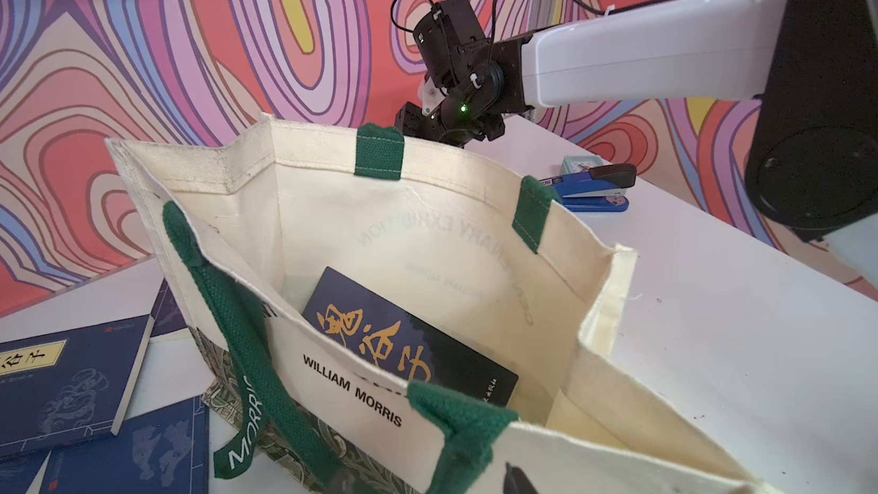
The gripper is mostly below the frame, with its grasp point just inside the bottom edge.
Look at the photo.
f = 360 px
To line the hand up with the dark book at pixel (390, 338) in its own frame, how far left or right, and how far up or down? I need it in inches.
left by 1.2 in, then down by 3.6 in
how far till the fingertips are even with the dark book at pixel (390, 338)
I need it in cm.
about 20.3 cm
